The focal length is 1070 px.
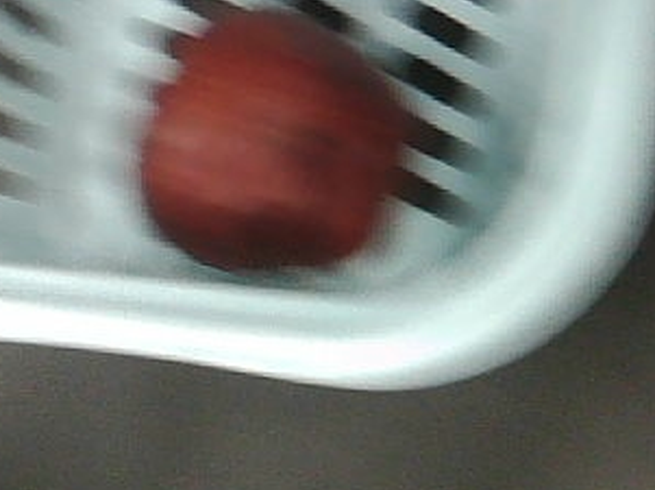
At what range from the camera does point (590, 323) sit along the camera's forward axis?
34.5 centimetres

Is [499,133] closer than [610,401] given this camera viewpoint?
Yes

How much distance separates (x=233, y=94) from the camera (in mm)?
291

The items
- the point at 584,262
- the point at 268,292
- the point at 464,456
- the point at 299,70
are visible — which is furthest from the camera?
the point at 464,456

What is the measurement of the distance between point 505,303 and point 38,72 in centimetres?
17.2

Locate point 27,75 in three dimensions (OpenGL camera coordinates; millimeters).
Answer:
(-82, 46, -315)

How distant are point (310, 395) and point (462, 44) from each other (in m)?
0.126

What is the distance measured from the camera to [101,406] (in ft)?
1.228

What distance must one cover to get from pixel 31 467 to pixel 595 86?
9.95 inches

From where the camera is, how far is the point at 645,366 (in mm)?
338

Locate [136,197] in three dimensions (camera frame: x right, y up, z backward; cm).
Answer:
(-5.2, 1.3, -30.6)

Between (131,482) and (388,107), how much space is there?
0.155m

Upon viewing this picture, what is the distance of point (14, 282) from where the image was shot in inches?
9.10

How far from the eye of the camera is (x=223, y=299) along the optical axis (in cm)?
22.3

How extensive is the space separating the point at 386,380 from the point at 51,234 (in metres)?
0.143

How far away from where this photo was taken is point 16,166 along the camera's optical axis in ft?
1.025

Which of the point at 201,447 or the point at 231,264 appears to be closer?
the point at 231,264

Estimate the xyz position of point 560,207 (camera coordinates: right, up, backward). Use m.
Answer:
(0.045, 0.007, -0.206)

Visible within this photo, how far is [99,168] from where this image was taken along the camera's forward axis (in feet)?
1.113

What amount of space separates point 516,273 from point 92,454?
0.212 meters

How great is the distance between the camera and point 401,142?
1.016 feet

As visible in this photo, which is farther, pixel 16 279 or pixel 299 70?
pixel 299 70

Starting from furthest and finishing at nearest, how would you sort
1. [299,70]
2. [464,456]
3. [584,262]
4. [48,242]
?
[464,456], [48,242], [299,70], [584,262]
